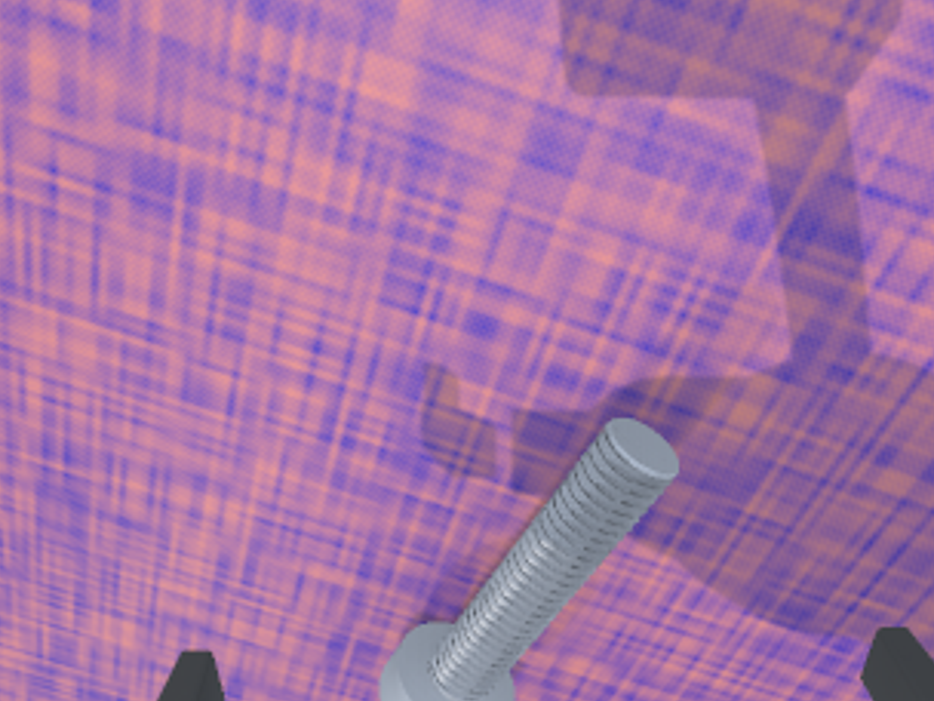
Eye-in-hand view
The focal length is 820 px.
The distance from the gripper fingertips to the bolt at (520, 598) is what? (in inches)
4.0 inches

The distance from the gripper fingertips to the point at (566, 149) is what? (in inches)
4.4 inches

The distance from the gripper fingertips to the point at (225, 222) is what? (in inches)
5.3 inches

